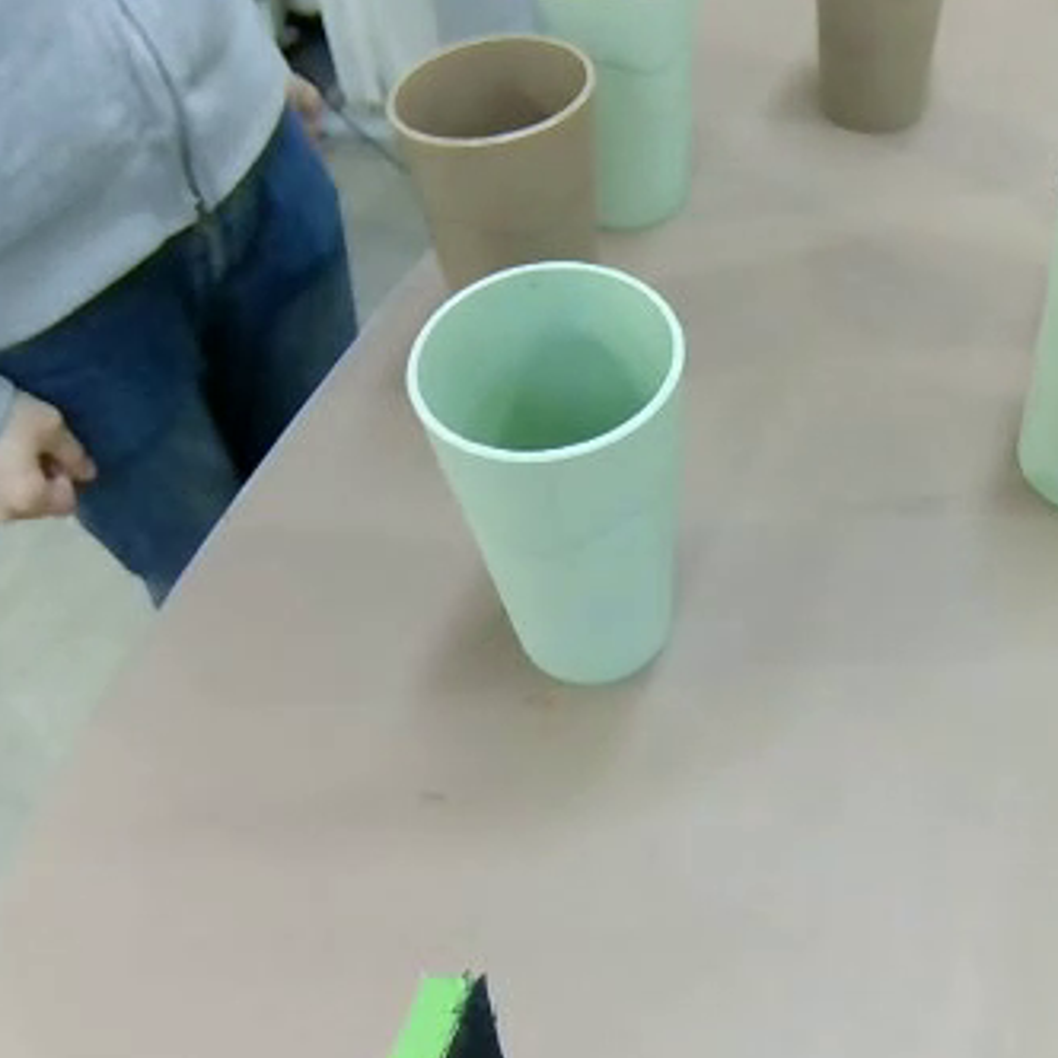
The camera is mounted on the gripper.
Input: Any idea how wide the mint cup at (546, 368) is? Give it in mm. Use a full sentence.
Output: Edge to edge, the mint cup at (546, 368) spans 77 millimeters.
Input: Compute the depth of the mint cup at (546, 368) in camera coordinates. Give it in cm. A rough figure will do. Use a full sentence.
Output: The distance from the camera to the mint cup at (546, 368) is 41 centimeters.
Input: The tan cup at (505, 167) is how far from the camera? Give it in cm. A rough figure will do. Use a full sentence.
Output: The range from the camera to the tan cup at (505, 167) is 44 centimeters.
